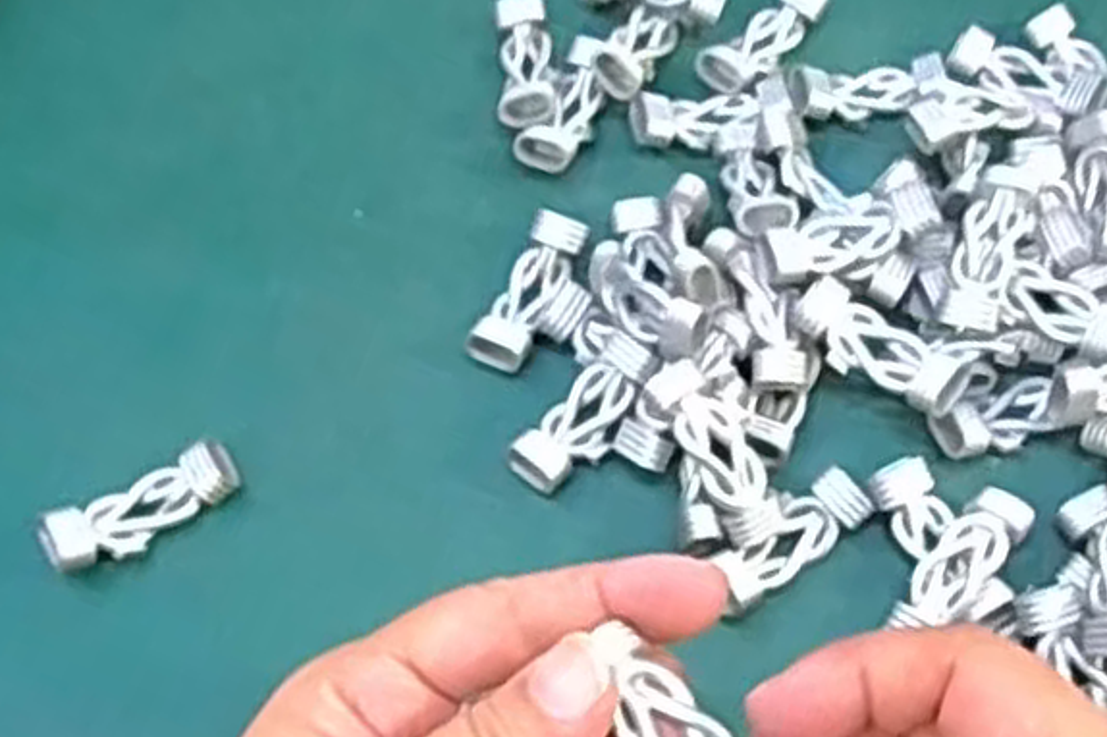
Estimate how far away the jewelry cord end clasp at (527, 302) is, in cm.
35.2
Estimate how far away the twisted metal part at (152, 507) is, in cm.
32.5
